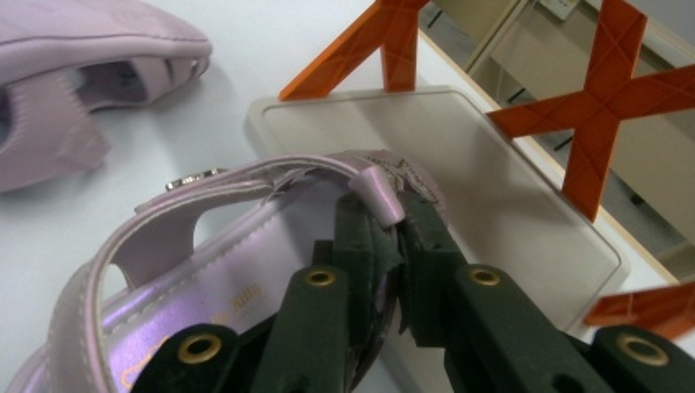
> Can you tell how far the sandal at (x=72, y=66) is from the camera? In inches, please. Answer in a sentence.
The sandal at (x=72, y=66) sits about 5.9 in away.
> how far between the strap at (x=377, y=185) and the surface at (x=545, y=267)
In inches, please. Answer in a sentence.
It's about 8.7 in.
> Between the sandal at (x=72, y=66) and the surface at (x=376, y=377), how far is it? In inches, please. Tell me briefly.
Around 7.7 in.
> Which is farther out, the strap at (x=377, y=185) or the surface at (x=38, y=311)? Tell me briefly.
Looks like the surface at (x=38, y=311).
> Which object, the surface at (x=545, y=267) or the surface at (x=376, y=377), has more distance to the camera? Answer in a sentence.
I'd go with the surface at (x=545, y=267).
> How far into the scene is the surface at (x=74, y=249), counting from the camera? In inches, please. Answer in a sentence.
I'd say 6.1 in.
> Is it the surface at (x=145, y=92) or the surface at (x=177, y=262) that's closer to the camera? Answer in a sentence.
That would be the surface at (x=177, y=262).
